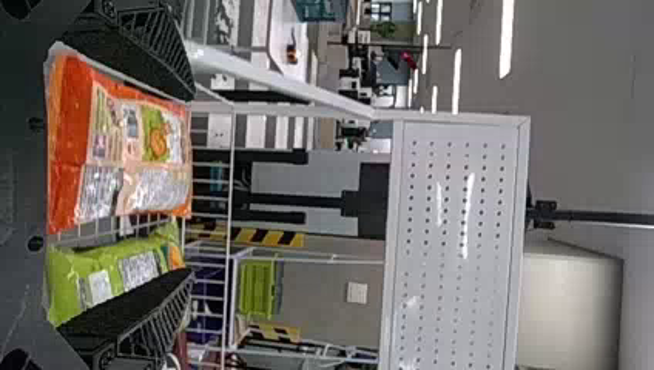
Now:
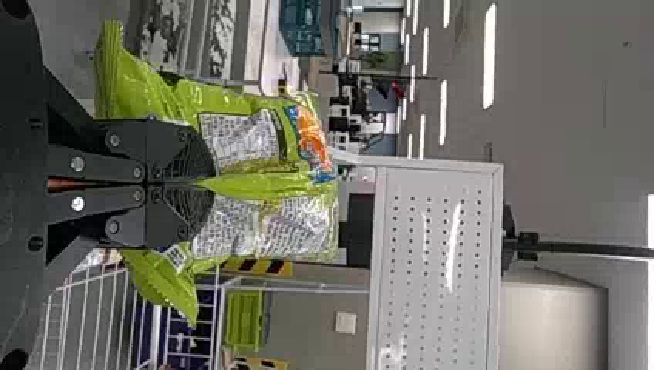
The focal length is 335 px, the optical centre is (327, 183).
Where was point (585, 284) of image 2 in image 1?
[600, 255]
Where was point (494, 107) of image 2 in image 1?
[510, 76]
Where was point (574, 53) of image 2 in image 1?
[601, 14]
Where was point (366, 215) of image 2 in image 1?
[378, 184]
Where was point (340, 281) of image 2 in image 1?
[351, 252]
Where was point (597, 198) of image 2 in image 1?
[618, 168]
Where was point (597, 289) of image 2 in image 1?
[612, 259]
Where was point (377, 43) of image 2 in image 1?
[388, 13]
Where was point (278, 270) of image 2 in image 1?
[289, 241]
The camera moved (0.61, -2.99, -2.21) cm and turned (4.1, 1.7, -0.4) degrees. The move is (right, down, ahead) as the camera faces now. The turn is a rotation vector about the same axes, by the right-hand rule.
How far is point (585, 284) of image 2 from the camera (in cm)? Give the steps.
Same point in image 1: (600, 255)
Lens distortion: small
With the camera's turn undone = (600, 255) rotated by (-4.1, -1.7, 0.4) degrees = (588, 280)
Parallax in y = 280 − 284 = -4 px, too small to triangulate
Estimated depth ≈ 205.5 cm
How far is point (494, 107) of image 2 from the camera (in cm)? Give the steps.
Same point in image 1: (510, 76)
Lens distortion: small
With the camera's turn undone = (510, 76) rotated by (-4.1, -1.7, 0.4) degrees = (495, 104)
Parallax in y = 104 − 107 = -3 px, too small to triangulate
Estimated depth ≈ 382.6 cm
